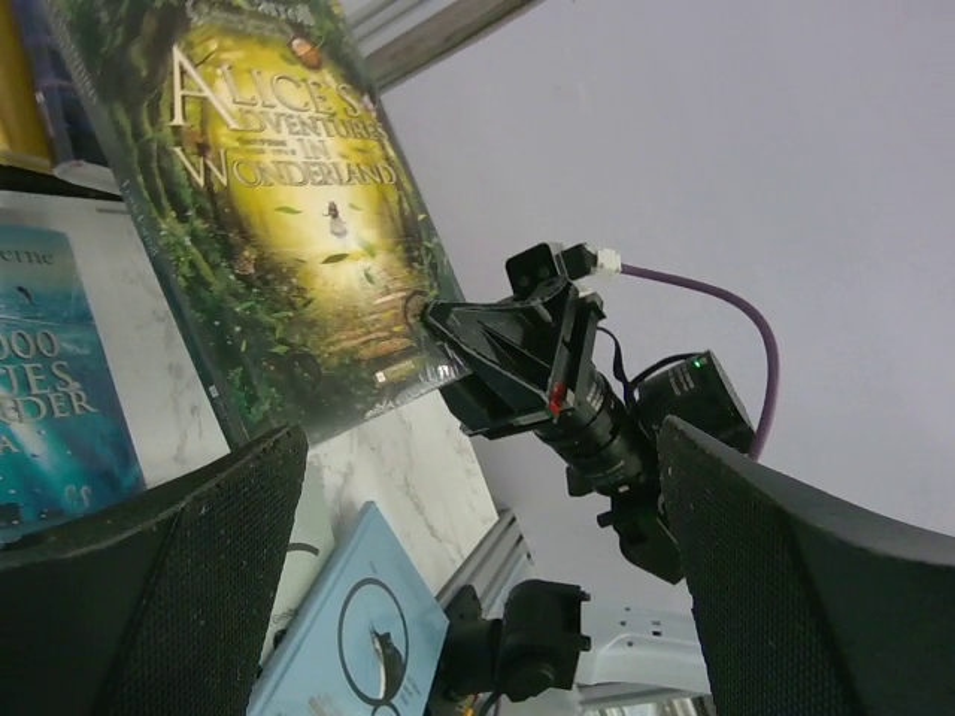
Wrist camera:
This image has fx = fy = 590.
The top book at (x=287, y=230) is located 13.7 cm from the end effector's fingertips.
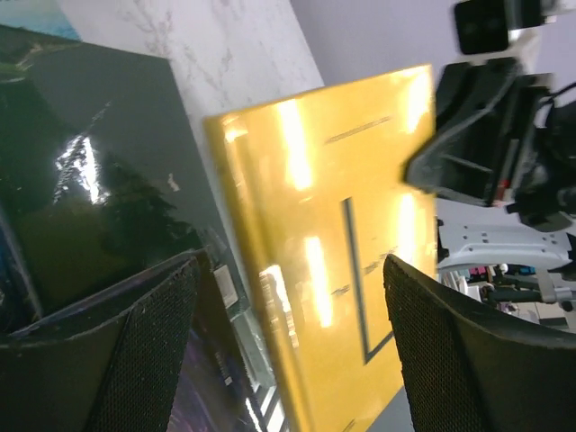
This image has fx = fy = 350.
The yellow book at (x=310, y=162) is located 4.5 cm from the end effector's fingertips.
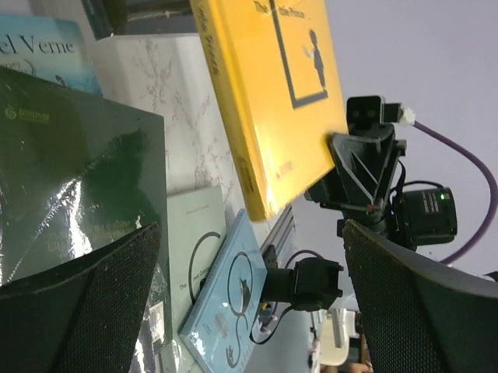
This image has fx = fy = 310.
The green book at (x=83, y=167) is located 13.0 cm from the end effector's fingertips.
